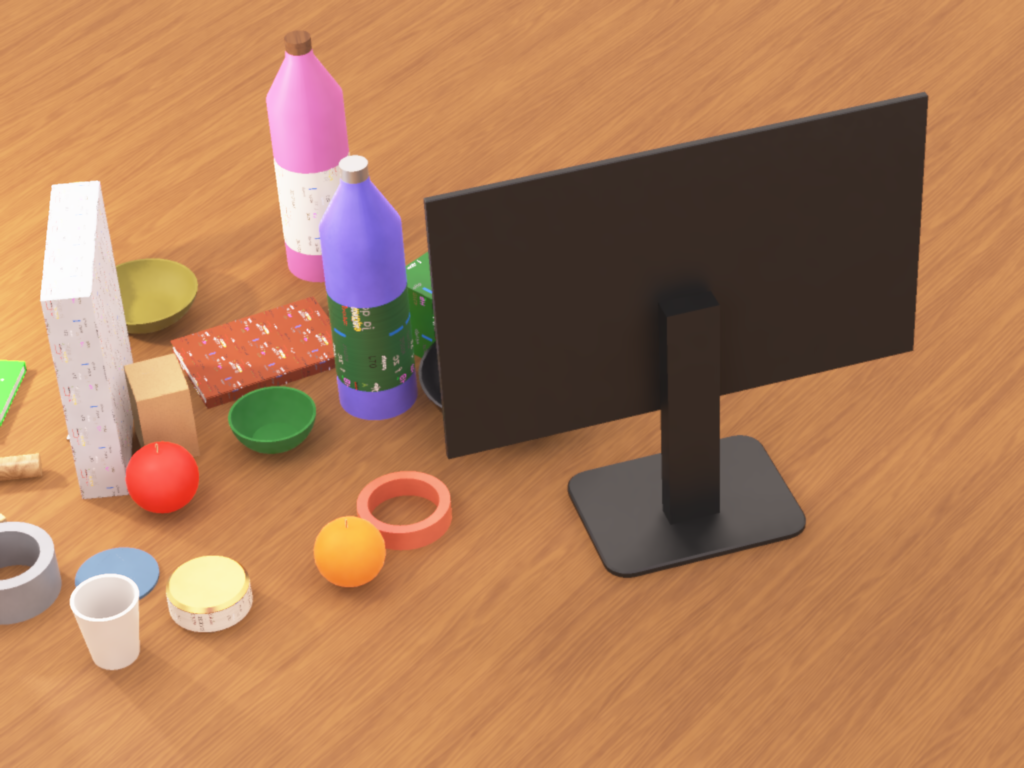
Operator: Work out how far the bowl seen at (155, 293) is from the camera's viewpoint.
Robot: About 298 cm.
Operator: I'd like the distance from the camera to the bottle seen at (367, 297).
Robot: About 268 cm.
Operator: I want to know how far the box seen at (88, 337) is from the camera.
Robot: About 257 cm.
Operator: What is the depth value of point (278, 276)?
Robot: About 301 cm.
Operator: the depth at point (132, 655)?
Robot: About 249 cm.
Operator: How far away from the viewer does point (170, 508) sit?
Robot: About 265 cm.
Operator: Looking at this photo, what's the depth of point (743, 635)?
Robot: About 248 cm.
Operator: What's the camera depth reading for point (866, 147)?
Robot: About 242 cm.
